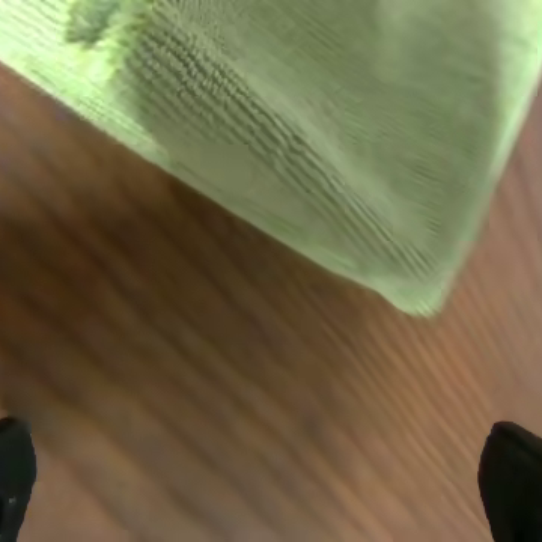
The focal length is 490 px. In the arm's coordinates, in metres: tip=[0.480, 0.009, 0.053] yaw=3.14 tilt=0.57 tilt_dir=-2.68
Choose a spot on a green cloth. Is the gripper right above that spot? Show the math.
Green cloth: at (330, 110)
Going straight down, the gripper lands at: (147, 344)
Error right in the image ≈ 0.058 m
Error up in the image ≈ 0.070 m
Image right, in the arm's axes = (cos(yaw), sin(yaw)) = (cos(3.14), sin(3.14)) = (-1.000, 0.002)
Image up, in the arm's axes = (-sin(yaw), cos(yaw)) = (-0.002, -1.000)
Move = error right × image right + error up × image up = 0.058 × (-1.000, 0.002) + 0.070 × (-0.002, -1.000) = (-0.058, -0.070) m
New position = tip + move = (0.480, 0.009) + (-0.058, -0.070) = (0.422, -0.061) m
Length of the move = √((-0.058)² + (-0.070)²) = 0.091 m
Lined up (within 0.02 m)? 0.091 ≥ 0.02, so no
